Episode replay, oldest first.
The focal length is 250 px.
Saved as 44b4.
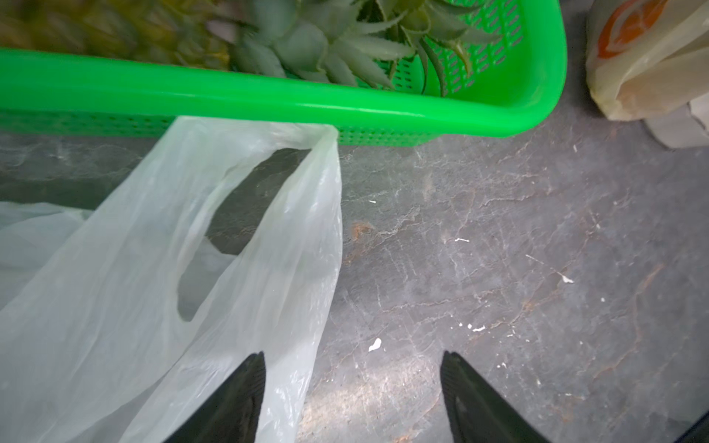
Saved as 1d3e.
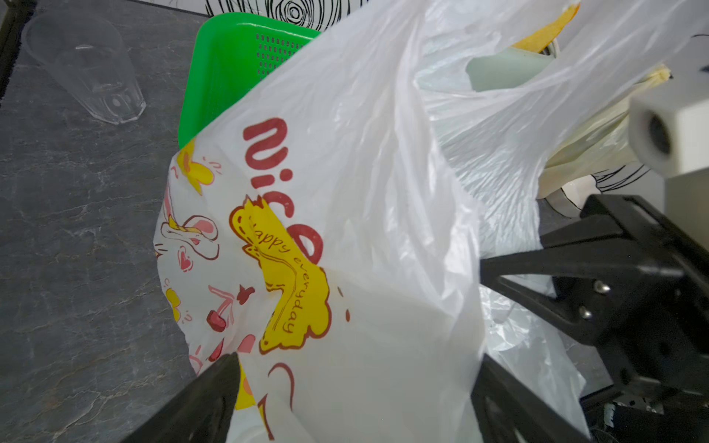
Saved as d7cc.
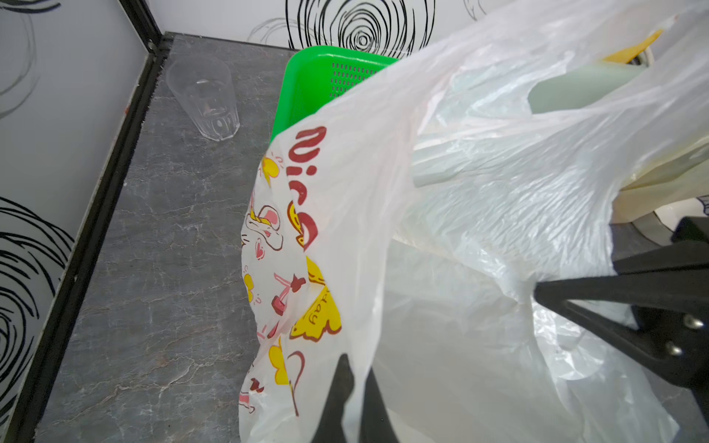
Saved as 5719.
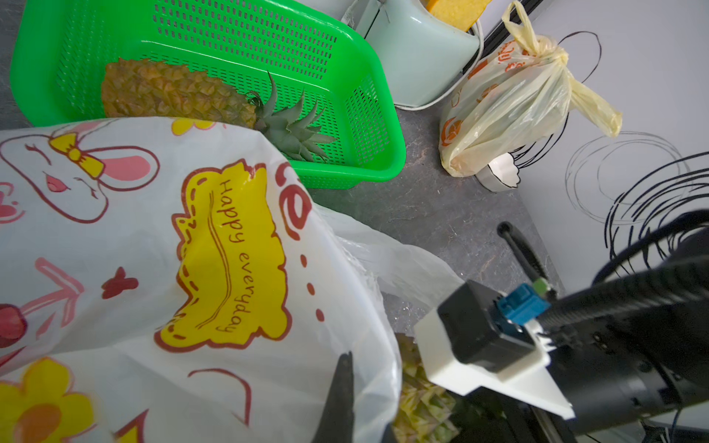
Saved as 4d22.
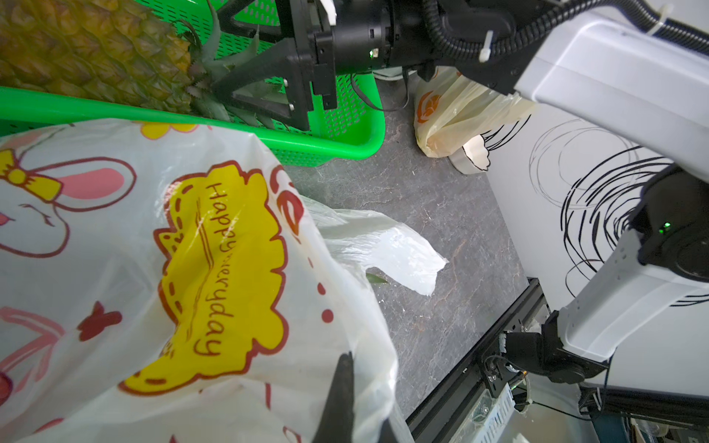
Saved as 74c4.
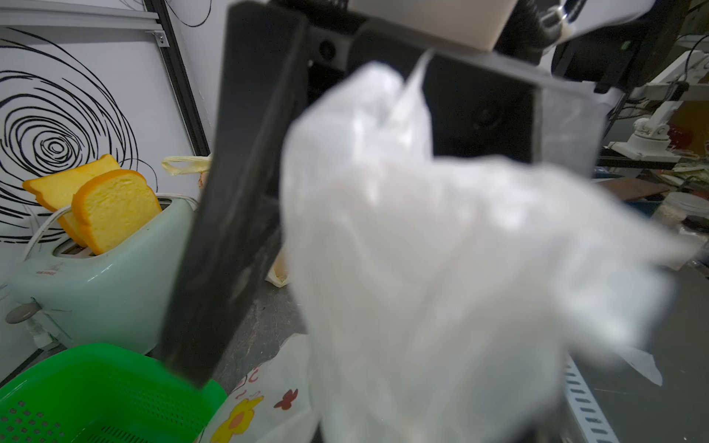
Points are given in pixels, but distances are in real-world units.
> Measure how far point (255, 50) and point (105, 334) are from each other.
44 cm
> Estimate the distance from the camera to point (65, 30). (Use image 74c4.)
43 cm
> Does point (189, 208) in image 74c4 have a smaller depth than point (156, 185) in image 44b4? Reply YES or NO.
NO
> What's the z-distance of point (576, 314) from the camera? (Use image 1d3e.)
15 cm
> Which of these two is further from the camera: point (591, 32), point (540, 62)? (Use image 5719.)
point (591, 32)
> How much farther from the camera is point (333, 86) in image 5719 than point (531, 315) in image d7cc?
26 cm
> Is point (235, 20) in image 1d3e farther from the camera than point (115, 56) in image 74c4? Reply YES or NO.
NO
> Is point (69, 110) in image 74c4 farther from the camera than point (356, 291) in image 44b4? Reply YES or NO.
YES
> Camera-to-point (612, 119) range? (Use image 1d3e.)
39 cm
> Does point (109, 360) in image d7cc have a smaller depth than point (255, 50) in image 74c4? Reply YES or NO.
NO
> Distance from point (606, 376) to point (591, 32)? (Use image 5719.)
81 cm
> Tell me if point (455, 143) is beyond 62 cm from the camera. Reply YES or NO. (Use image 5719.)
NO
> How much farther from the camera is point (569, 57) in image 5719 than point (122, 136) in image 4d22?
47 cm
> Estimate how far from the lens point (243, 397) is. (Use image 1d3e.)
15 cm
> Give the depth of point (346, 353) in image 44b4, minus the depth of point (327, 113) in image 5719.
-26 cm
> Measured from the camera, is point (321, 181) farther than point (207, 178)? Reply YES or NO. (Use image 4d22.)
YES
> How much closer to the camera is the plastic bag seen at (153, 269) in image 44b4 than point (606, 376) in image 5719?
2 cm
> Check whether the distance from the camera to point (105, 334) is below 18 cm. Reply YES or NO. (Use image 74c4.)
NO
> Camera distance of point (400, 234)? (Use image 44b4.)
21 cm
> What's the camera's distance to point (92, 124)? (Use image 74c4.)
49 cm
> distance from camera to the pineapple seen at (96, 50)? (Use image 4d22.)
16 cm
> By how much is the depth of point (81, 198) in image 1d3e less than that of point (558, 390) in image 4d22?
28 cm
